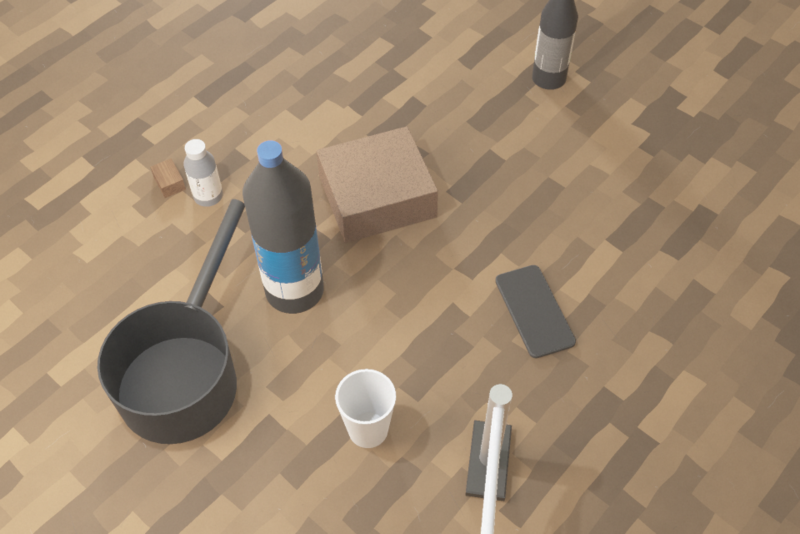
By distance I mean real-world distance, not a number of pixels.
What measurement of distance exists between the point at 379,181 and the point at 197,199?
292mm

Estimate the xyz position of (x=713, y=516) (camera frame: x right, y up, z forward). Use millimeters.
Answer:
(402, -318, 1214)

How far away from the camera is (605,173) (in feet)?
5.029

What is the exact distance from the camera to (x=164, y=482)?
1.243 m

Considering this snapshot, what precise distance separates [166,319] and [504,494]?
0.519 m

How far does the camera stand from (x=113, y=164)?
5.081 ft

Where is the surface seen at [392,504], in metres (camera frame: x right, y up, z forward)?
(-0.009, -0.306, 1.225)

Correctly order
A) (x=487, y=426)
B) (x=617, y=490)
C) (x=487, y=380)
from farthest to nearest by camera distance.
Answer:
(x=487, y=380) → (x=617, y=490) → (x=487, y=426)

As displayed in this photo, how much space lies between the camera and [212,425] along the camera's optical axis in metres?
1.280

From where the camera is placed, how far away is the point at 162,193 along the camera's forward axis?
1.502 metres

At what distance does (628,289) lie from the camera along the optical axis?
140.8 cm

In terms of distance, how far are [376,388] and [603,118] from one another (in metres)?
0.660

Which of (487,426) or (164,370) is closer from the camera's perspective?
(487,426)

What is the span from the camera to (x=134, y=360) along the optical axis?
4.398 ft

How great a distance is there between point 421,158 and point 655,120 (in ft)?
1.397

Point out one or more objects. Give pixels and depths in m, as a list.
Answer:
- pot [173, 359]: 1.342 m
- box [377, 183]: 1.437 m

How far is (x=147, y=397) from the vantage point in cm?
130.8
